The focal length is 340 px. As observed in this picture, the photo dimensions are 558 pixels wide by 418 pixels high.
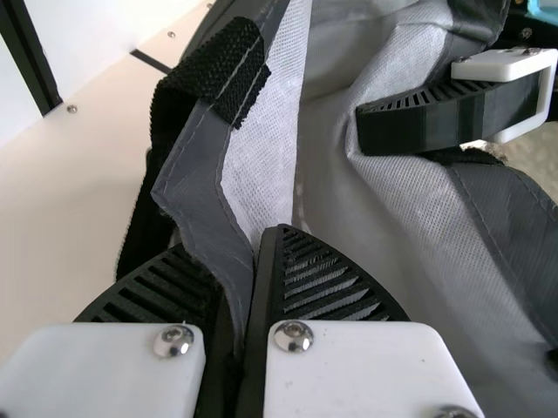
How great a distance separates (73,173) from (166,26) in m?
0.363

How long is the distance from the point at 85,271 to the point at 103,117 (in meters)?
0.245

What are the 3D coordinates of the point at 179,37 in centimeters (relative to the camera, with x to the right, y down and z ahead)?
(-19.4, -32.4, 65.5)

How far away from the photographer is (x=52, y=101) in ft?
1.653

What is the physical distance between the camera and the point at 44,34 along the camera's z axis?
0.434m

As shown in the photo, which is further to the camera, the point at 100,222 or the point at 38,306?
the point at 100,222

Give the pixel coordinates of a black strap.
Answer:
(210,83)

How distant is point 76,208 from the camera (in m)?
0.453

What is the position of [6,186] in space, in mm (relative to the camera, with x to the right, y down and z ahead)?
(-359, -22, 442)

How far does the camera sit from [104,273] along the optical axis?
42.5 centimetres

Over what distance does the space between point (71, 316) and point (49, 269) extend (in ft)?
0.218

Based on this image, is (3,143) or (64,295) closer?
(64,295)

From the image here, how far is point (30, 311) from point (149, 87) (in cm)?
38.2

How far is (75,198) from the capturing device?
45.9 cm

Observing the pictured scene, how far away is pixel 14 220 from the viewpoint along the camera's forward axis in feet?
1.396

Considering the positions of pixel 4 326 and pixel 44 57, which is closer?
pixel 4 326

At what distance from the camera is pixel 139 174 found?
0.502 meters

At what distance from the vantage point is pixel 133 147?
51.9 cm
